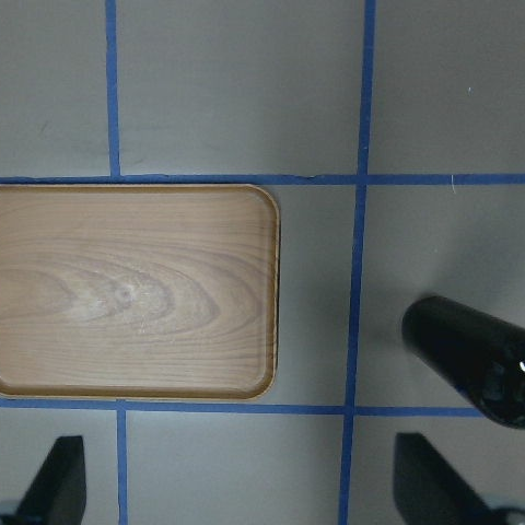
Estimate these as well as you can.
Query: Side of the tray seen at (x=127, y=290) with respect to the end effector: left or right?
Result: Left.
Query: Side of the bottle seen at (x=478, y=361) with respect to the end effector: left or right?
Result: Right.
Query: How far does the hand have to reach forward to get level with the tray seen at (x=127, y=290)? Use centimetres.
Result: About 36 cm.
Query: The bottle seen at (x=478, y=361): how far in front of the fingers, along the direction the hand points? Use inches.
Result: About 8 in.
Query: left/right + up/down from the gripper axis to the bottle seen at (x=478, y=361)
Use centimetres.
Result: Right: 20 cm, down: 4 cm.
